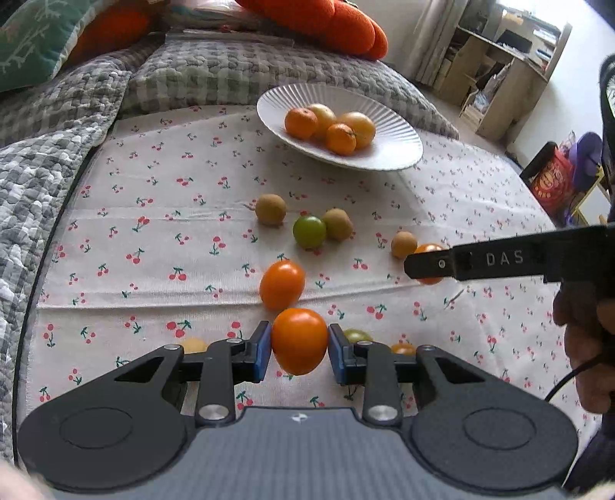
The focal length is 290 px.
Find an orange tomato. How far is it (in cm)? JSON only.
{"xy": [300, 337], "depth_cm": 14.0}
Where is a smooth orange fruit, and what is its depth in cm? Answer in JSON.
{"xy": [300, 122], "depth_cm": 28.6}
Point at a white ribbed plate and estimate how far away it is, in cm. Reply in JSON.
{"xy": [396, 148], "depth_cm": 32.7}
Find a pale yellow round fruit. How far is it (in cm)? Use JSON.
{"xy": [364, 129], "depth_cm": 31.9}
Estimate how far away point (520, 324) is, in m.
0.246
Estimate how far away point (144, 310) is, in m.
0.185
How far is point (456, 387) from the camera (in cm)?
6.3
